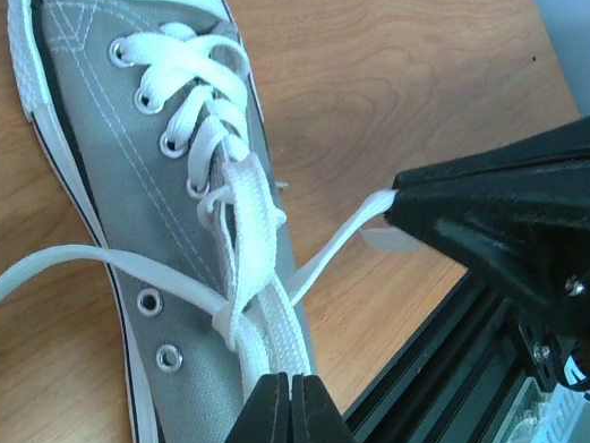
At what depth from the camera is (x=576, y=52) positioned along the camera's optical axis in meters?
0.572

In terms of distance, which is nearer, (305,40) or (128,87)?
(128,87)

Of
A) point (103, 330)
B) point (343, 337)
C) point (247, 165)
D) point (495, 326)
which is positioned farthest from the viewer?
point (495, 326)

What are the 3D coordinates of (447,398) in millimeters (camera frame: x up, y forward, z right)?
(-110, 271, 95)

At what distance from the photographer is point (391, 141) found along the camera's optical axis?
0.964 feet

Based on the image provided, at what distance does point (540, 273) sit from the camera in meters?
0.154

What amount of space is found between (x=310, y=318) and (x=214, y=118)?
119 millimetres

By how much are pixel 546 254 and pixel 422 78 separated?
0.715 feet

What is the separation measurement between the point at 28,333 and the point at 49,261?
2.6 cm

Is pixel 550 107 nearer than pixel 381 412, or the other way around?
pixel 381 412

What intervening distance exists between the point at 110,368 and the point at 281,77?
169 mm

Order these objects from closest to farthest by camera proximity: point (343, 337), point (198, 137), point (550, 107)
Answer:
point (198, 137) < point (343, 337) < point (550, 107)

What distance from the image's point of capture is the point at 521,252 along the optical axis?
0.157 meters

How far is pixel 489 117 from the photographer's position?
0.393 metres

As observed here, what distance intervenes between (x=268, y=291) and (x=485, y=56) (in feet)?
1.276

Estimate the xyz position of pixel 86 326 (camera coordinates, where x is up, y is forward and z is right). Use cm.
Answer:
(-3.8, 15.4, -7.4)

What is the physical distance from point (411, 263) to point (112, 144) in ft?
0.656

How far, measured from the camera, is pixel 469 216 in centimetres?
14.0

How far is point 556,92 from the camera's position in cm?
51.5

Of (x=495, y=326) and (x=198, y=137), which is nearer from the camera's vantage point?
(x=198, y=137)

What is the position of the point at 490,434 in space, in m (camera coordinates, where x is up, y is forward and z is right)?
(-0.141, 0.288, 0.130)

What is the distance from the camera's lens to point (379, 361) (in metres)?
0.242

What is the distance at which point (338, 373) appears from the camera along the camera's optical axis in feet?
0.727
